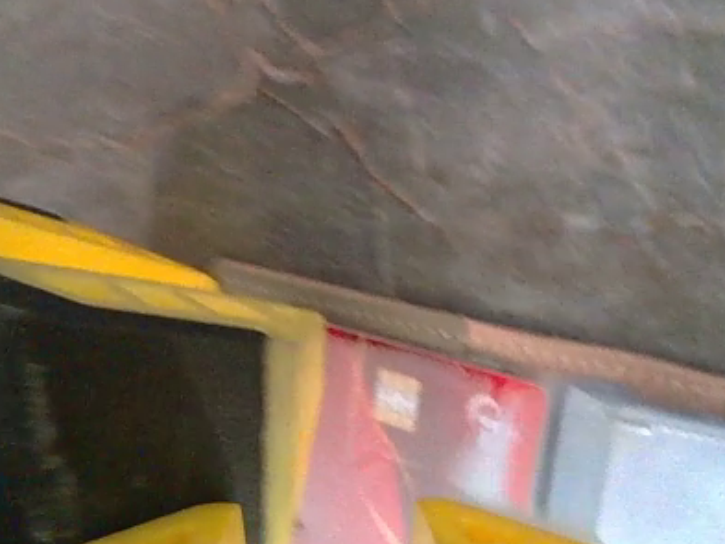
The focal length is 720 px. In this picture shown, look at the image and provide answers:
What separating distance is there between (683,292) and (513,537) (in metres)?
0.06

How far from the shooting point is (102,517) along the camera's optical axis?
77mm

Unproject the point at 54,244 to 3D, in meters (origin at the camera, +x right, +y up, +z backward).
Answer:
(-0.056, 0.005, -0.127)

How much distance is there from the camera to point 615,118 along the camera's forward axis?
0.12 meters

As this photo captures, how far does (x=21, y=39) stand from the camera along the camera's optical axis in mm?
160

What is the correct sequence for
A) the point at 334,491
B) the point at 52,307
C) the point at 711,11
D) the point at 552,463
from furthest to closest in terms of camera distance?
the point at 334,491 > the point at 552,463 > the point at 711,11 > the point at 52,307

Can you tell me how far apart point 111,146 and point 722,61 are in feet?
0.39

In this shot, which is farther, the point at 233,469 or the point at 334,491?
the point at 334,491

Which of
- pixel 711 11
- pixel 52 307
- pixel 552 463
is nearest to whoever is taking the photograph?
pixel 52 307

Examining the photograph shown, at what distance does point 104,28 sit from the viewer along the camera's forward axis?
15.0 cm

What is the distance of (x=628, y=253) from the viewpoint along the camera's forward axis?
11.9 cm

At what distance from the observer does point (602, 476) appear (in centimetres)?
12.3

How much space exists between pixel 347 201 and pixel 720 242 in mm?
63

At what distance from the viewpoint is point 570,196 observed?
0.396 ft

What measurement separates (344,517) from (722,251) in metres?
0.09

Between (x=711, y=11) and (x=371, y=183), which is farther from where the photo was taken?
(x=371, y=183)

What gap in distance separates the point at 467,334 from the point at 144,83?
0.08m

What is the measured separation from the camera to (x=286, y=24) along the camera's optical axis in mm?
132

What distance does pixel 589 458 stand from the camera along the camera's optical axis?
0.12 m

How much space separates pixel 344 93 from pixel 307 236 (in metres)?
0.03

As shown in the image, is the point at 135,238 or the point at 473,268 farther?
the point at 135,238

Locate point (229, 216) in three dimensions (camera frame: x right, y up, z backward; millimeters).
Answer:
(-28, 12, -149)

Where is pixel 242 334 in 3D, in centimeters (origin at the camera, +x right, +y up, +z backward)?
(-1.5, -0.8, -8.8)
